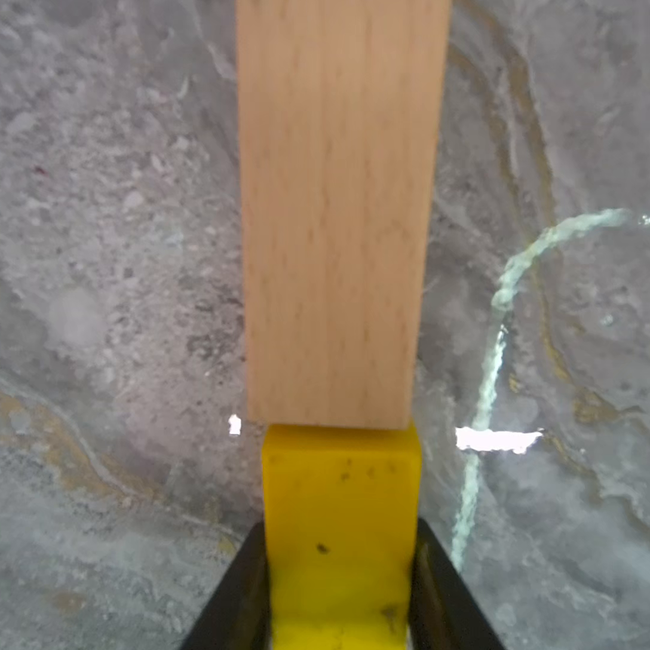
Give me the in-plane correction for aiming the gripper at the wood block at (x=333, y=207). Roughly is fine. -> Left: 0 cm, up: 7 cm
